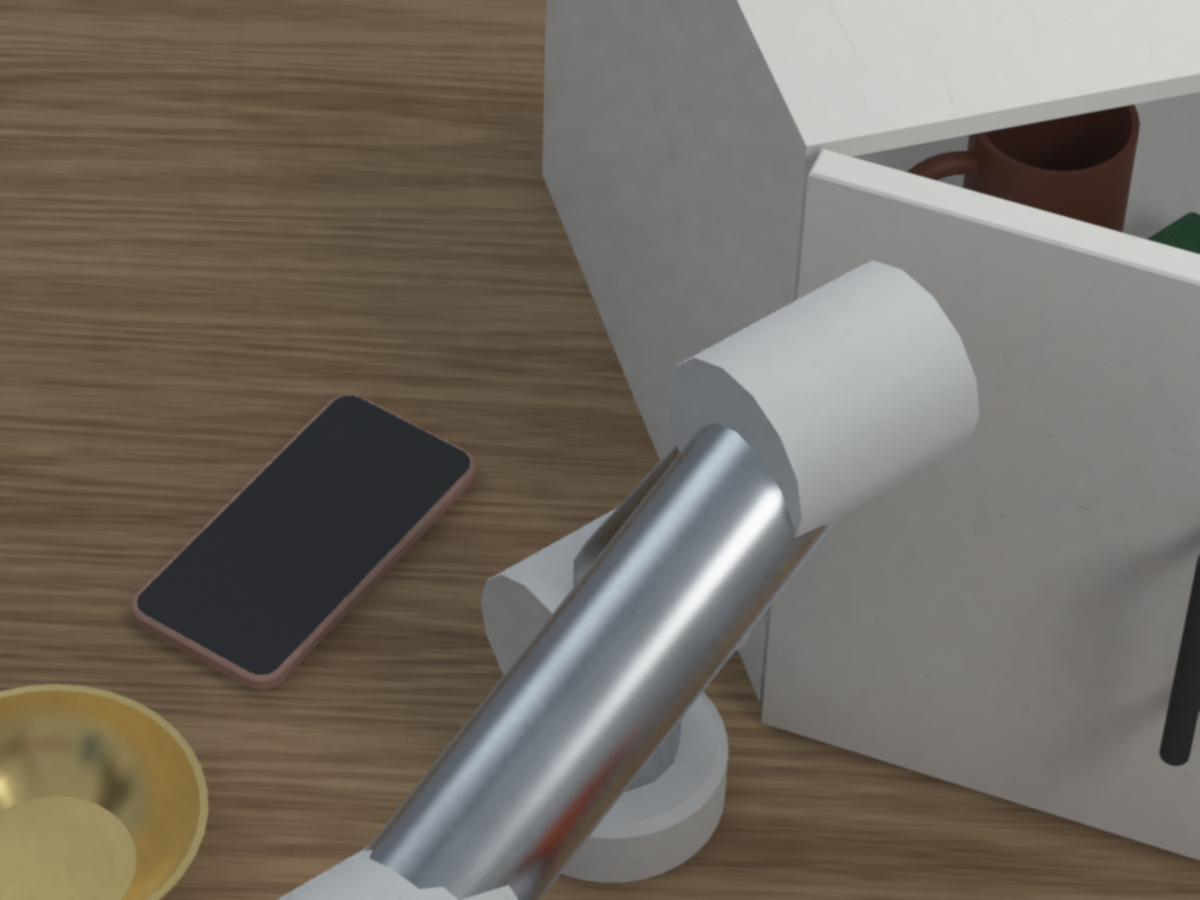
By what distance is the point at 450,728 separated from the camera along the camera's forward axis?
1.608m

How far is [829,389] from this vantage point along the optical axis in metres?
1.282

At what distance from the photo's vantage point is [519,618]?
1.490 meters

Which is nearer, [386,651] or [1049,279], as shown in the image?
[1049,279]

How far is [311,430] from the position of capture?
1.702m

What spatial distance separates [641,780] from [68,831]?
0.217 metres

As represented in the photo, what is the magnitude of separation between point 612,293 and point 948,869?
11.98 inches

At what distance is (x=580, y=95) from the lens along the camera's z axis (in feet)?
5.641

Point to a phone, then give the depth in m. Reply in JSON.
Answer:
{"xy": [303, 541], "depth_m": 1.661}

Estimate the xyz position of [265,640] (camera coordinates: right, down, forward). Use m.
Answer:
(-0.130, 0.074, 1.625)

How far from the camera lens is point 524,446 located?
1.710m

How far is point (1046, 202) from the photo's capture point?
1698 mm

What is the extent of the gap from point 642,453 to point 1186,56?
1.160 feet

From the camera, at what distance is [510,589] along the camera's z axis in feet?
4.872

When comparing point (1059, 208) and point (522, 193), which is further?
point (522, 193)

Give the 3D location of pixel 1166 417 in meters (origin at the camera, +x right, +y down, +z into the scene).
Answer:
(0.192, -0.011, 1.414)

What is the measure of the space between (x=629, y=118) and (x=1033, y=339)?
0.284 metres

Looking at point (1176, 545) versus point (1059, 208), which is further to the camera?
point (1059, 208)
